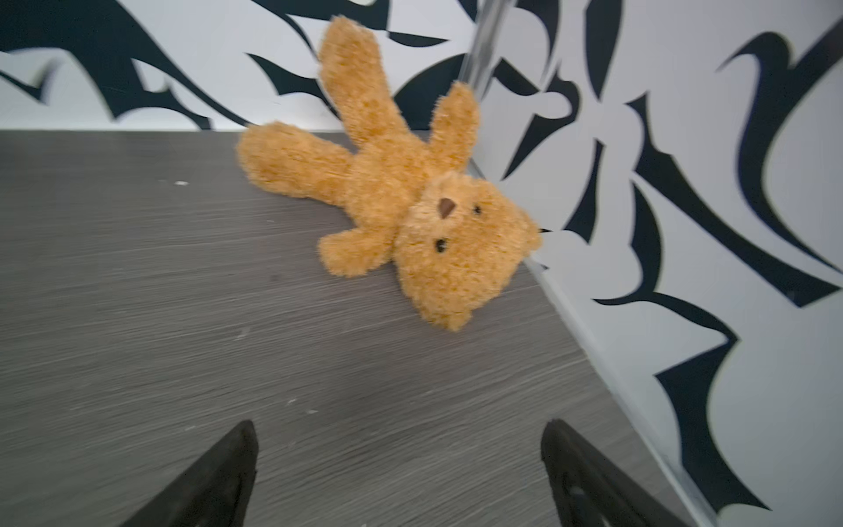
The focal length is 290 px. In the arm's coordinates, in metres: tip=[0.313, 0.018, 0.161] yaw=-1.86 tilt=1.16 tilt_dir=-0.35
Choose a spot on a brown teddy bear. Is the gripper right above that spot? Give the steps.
Brown teddy bear: at (434, 218)
Spot straight below the gripper: (373, 487)
Gap right in the picture ≈ 0.039 m
Gap up in the picture ≈ 0.169 m
Picture right, in the arm's axes = (cos(yaw), sin(yaw)) = (cos(-1.86), sin(-1.86)) = (-0.285, -0.958)
Picture up, in the arm's axes = (-sin(yaw), cos(yaw)) = (0.958, -0.285)
Move = gap right × picture right + gap up × picture up = 0.039 × (-0.285, -0.958) + 0.169 × (0.958, -0.285) = (0.151, -0.086) m
Goal = tip + move = (0.313, 0.018) + (0.151, -0.086) = (0.464, -0.068) m
Length of the move = √(0.151² + (-0.086)²) = 0.174 m
Lined up (within 0.02 m)? 0.174 ≥ 0.02, so no
